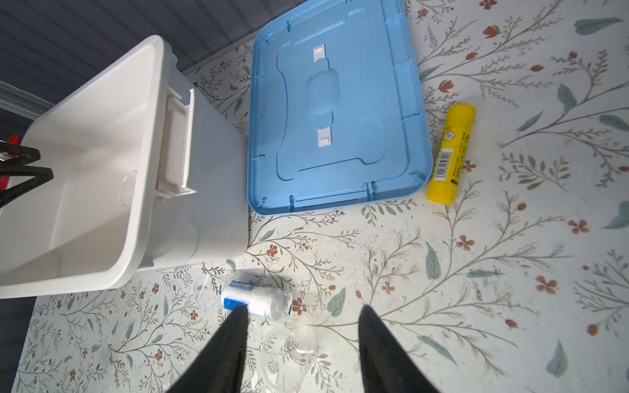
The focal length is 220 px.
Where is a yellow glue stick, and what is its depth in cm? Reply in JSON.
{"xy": [459, 120], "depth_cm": 22.4}
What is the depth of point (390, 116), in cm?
27.5
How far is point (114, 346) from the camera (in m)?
0.40
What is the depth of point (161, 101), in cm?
20.2
